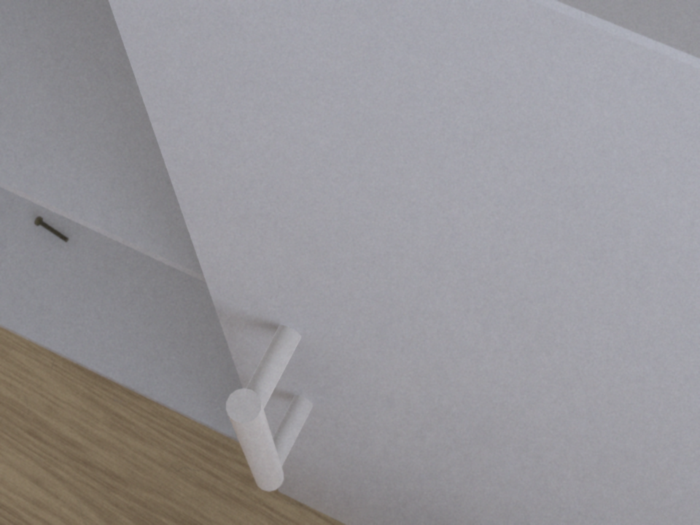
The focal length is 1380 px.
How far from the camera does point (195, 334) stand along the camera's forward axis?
2.536 feet

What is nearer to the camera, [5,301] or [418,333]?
[418,333]

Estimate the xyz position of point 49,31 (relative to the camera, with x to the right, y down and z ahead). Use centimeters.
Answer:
(-11.4, -8.8, 52.5)

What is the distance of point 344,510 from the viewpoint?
2.297ft

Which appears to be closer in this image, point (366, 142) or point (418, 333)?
point (366, 142)

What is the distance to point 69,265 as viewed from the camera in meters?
0.79

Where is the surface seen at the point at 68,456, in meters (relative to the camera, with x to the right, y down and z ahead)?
(-0.154, 0.106, 0.757)

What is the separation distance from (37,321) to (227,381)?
0.374 feet

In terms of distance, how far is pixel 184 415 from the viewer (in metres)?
0.76

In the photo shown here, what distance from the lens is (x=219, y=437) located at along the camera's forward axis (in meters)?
0.76

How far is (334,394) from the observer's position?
48.7 cm

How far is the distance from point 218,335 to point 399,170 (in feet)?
1.63

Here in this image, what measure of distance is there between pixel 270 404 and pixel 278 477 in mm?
52

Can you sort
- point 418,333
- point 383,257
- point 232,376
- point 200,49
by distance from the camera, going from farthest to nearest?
point 232,376 > point 418,333 > point 383,257 > point 200,49

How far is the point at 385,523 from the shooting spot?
0.68m

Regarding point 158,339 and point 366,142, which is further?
point 158,339

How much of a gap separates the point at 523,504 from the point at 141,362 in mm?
321

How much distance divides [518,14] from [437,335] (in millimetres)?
171

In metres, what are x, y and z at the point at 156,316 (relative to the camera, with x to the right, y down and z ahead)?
(-0.109, 0.031, 0.777)

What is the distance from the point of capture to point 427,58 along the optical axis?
0.24 metres

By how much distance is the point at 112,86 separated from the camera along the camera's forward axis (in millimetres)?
516

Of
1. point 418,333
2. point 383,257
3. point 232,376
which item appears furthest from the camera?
point 232,376

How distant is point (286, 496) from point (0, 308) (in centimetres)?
19.5
